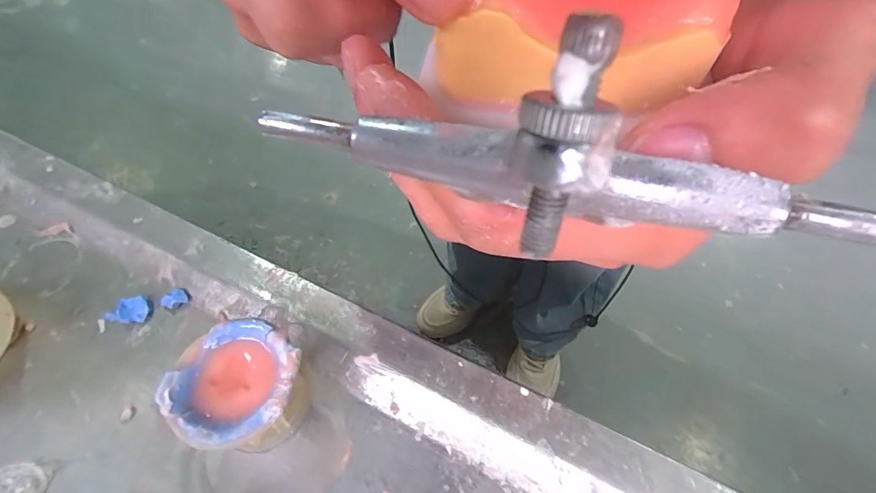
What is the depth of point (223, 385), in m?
0.148
